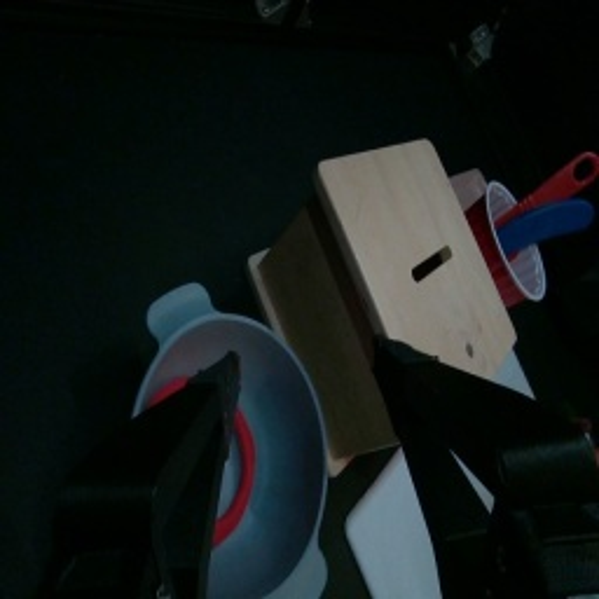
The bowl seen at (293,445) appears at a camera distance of 11 in.
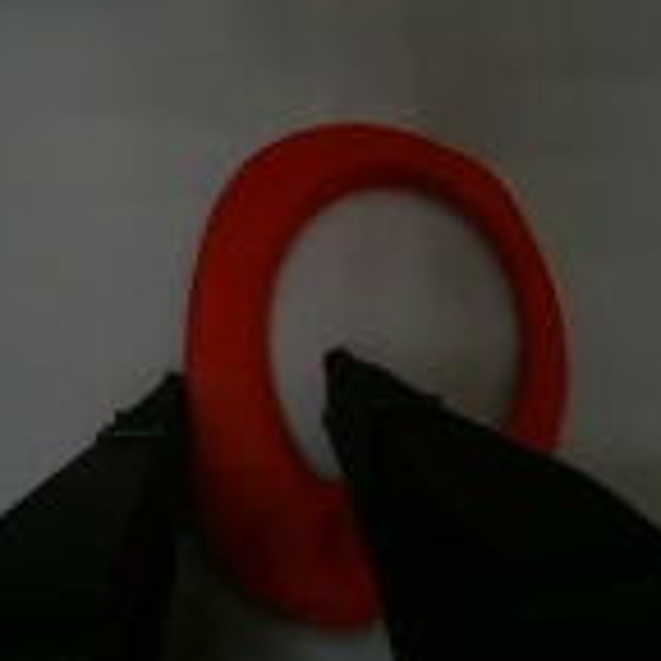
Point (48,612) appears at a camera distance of 3 in.
